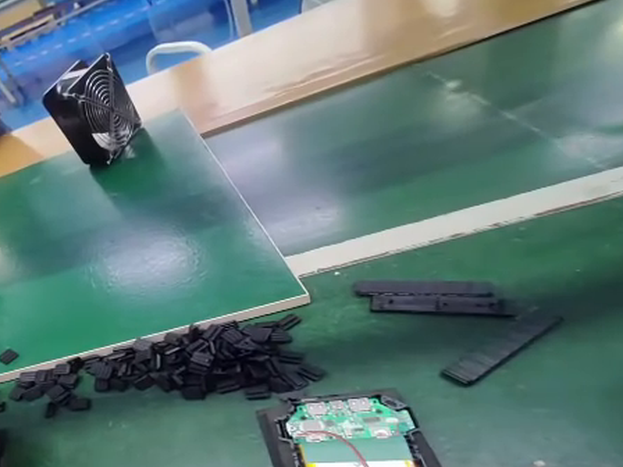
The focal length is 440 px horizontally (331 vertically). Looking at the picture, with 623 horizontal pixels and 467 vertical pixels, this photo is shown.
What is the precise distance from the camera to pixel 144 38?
5.12 metres

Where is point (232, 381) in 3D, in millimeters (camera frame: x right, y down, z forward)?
(-59, 169, 366)

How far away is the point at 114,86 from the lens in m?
0.71

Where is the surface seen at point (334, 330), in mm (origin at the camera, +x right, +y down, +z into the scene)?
(24, 115, 421)

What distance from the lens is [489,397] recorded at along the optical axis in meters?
0.36

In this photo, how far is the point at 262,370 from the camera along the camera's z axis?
1.220 ft

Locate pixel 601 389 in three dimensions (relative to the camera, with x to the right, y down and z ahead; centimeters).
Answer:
(19.2, 14.8, 37.2)

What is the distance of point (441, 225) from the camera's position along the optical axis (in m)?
0.53

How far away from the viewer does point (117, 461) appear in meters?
0.30

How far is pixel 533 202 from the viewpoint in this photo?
0.54 m

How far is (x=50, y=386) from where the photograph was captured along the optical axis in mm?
365

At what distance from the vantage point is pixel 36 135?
1.16 meters
